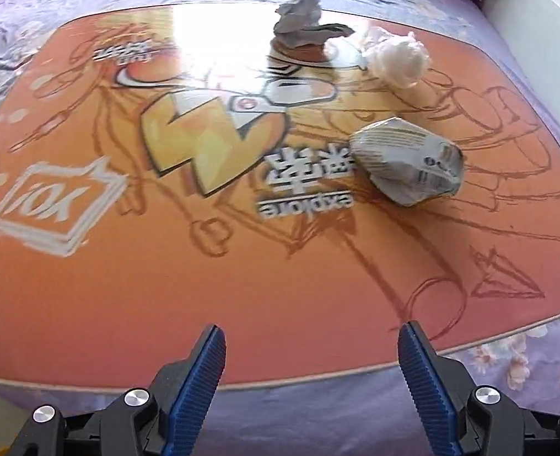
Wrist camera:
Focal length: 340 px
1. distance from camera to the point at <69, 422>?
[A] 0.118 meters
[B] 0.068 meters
B
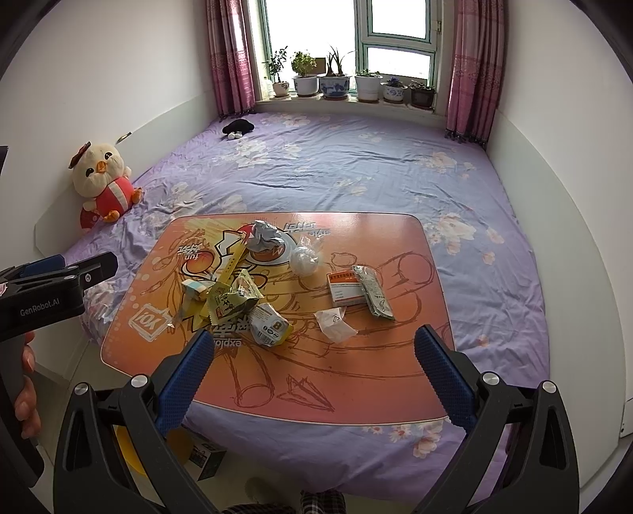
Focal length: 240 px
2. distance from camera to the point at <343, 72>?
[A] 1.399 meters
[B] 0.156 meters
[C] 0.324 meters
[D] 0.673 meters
A
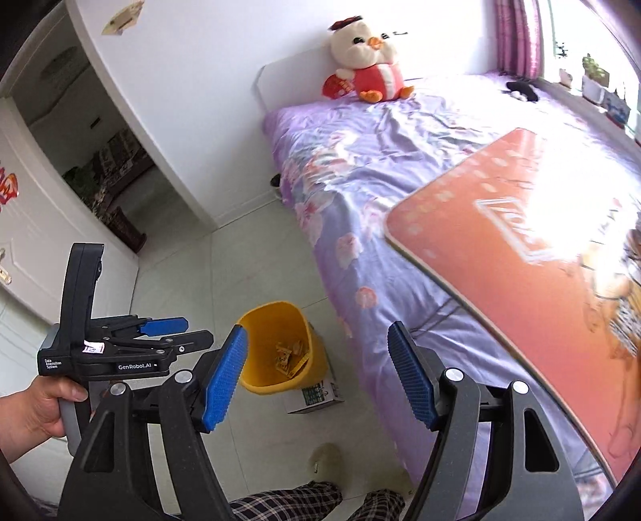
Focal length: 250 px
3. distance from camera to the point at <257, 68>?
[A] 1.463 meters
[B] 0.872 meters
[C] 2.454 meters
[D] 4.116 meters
B
